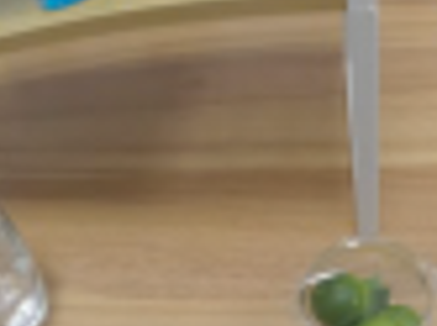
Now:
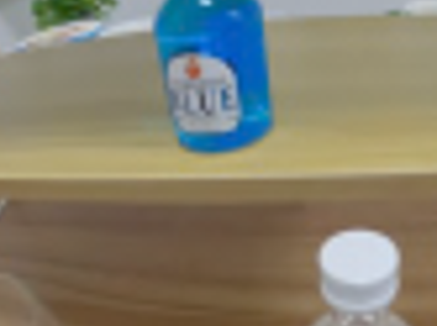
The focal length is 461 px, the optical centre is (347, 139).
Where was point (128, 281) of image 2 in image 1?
[51, 156]
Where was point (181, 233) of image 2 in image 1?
[98, 114]
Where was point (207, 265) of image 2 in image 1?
[115, 137]
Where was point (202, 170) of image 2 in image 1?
[47, 21]
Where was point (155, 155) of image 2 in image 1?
[24, 18]
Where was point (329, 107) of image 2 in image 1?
out of view
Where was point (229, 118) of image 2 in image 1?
out of view
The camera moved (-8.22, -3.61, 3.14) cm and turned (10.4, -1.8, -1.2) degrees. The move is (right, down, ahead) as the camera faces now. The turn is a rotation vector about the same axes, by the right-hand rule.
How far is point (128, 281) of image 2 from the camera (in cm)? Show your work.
Match in image 1: (51, 156)
Lens distortion: too large to triangulate
Estimated depth ≈ 31.2 cm
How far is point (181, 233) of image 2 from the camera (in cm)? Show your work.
Match in image 1: (98, 114)
Lens distortion: too large to triangulate
Estimated depth ≈ 36.0 cm
